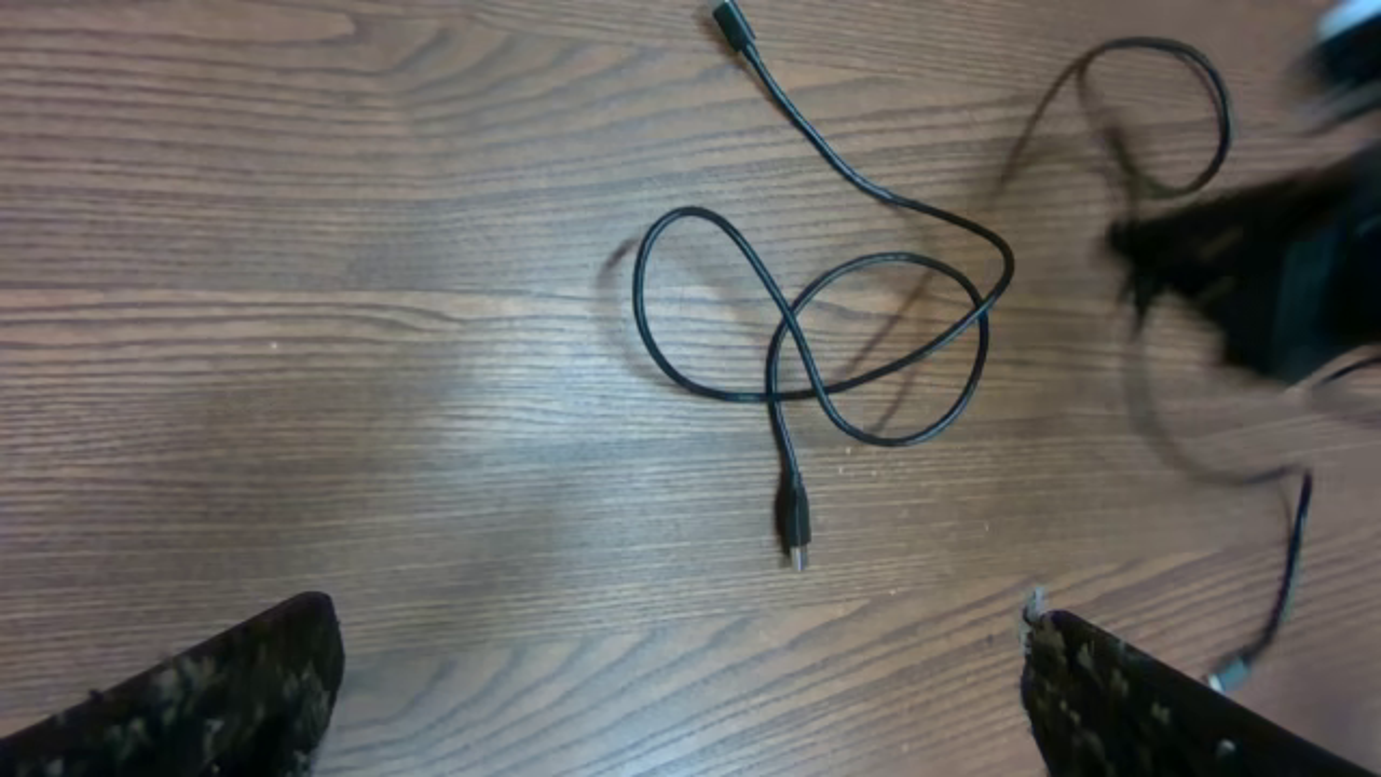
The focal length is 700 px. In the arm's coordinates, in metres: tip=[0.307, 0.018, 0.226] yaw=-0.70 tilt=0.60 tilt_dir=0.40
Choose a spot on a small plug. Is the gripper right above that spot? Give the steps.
Small plug: at (792, 506)
Going straight down, the gripper lands at: (536, 494)
Gap right in the picture ~ 0.125 m
Gap up in the picture ~ -0.007 m
Picture right, in the arm's axes = (cos(yaw), sin(yaw)) = (cos(-0.70), sin(-0.70)) = (0.765, -0.644)
Picture up, in the arm's axes = (-sin(yaw), cos(yaw)) = (0.644, 0.765)
Move = gap right * picture right + gap up * picture up = 0.125 * (0.765, -0.644) + (-0.007) * (0.644, 0.765) = (0.091, -0.086) m
Target = tip + move = (0.307, 0.018) + (0.091, -0.086) = (0.398, -0.068) m
Distance to move = sqrt(0.091**2 + (-0.086)**2) = 0.125 m
Lined up (within 0.02 m)? 0.125 >= 0.02, so no
